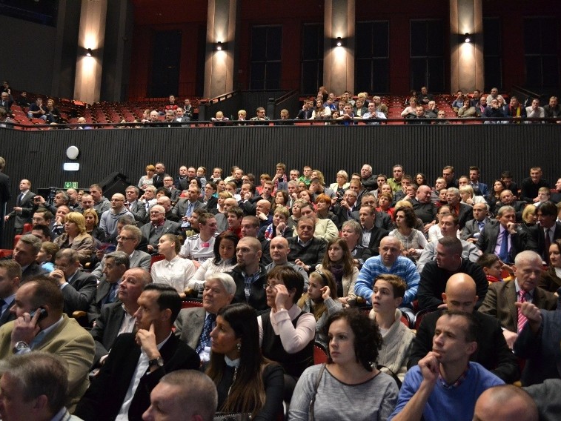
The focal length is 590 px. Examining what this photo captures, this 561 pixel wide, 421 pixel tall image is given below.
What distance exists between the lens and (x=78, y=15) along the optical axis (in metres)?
17.0

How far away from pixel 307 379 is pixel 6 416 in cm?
121

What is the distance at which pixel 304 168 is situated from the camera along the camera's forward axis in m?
9.50

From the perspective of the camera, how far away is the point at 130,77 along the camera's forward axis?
18.1m

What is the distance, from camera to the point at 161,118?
41.8 feet

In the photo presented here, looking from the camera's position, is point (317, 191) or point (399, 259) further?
point (317, 191)

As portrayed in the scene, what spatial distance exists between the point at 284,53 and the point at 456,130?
8395mm

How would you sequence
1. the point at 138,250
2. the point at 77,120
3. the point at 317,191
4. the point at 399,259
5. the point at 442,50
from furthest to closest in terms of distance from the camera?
the point at 442,50
the point at 77,120
the point at 317,191
the point at 138,250
the point at 399,259

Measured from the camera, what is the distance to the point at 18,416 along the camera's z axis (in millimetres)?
2040

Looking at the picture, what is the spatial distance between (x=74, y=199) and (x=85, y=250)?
3097 mm

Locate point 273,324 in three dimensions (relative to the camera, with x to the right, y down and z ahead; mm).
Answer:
(-35, 597, 3094)

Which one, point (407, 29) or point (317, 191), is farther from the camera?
point (407, 29)

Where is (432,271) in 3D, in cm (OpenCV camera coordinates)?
(103, 42, 401)

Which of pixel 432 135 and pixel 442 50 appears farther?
pixel 442 50

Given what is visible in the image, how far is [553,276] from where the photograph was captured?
432cm

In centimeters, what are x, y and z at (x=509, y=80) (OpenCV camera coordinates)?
(617, -351, 1590)

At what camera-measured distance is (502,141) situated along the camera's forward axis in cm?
997

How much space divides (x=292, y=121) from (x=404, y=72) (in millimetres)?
7089

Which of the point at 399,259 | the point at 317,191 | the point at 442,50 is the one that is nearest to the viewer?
the point at 399,259

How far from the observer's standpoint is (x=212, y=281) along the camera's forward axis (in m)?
3.33

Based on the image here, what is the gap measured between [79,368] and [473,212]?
200 inches

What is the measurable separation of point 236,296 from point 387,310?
117cm

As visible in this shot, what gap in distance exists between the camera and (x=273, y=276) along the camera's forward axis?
3.32 meters
